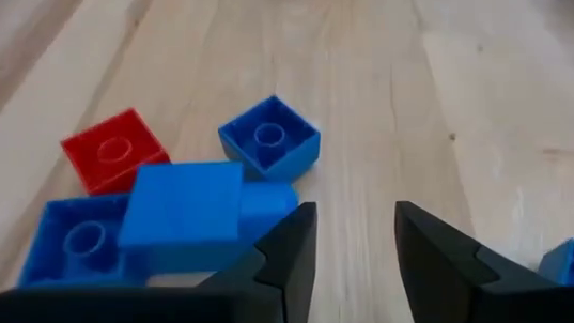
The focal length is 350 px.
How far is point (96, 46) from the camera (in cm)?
21.3
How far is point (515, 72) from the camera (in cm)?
21.4
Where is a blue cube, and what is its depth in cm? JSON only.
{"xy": [77, 257], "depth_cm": 11.8}
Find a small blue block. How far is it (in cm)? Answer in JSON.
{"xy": [269, 138], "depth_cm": 15.4}
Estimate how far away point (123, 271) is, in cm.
11.2
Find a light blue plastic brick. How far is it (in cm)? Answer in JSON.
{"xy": [179, 230], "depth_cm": 11.2}
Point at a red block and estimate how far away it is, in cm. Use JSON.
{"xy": [118, 144], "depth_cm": 14.5}
